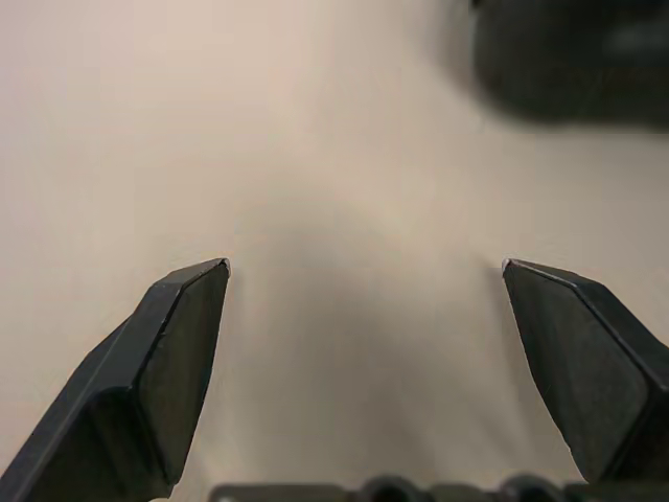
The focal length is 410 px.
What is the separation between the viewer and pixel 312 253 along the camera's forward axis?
0.370 ft

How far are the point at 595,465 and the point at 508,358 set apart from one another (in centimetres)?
3.4

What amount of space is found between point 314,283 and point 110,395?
0.194 ft

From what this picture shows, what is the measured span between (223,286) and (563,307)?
6.8 centimetres

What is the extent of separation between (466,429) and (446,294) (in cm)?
3.2

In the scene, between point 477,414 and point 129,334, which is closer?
point 129,334

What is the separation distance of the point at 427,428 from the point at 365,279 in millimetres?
39

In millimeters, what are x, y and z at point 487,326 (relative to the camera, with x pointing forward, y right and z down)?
(102, 37, 18)

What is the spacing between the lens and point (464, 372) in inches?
3.83

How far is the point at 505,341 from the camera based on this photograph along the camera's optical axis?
0.100 m

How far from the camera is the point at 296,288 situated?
108 millimetres

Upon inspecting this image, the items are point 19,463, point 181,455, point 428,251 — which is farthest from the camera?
point 428,251

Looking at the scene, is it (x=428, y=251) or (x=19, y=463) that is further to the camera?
(x=428, y=251)

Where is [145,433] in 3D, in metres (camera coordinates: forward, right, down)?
(0.063, -0.029, 0.028)

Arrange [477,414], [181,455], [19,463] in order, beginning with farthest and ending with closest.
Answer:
[477,414] → [181,455] → [19,463]

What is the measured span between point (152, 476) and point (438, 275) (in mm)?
77

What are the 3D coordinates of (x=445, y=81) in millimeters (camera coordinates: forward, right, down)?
(142, 38, -59)

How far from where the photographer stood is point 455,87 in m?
0.141

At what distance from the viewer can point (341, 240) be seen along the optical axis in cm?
11.5

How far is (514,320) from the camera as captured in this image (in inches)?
3.78

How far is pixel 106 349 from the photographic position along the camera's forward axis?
0.204 feet

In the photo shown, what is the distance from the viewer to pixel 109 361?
6.0cm

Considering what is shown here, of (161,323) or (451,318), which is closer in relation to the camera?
(161,323)
